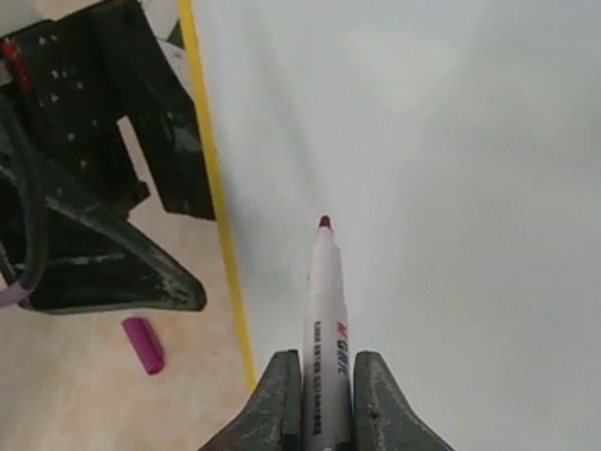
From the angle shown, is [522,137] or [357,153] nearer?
[522,137]

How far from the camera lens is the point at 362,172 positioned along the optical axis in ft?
0.882

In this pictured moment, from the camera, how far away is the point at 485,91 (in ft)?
0.732

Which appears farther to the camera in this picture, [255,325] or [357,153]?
[255,325]

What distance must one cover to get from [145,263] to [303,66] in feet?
0.316

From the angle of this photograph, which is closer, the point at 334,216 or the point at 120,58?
the point at 334,216

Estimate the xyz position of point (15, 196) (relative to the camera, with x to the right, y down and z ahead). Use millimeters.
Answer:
(-110, -11, 293)

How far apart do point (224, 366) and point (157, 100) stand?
0.185 meters

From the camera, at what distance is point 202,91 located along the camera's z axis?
294 millimetres

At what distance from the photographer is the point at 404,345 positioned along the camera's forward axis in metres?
0.301

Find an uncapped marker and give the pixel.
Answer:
(324, 297)

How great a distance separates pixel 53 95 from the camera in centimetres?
31.5

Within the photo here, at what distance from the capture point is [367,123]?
0.839 feet

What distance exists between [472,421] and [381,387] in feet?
0.668

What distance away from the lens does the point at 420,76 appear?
0.234m

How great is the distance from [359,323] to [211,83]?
11.6cm

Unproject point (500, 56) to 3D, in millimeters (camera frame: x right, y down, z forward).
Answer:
(60, -50, 215)

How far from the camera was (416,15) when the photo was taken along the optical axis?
225 millimetres
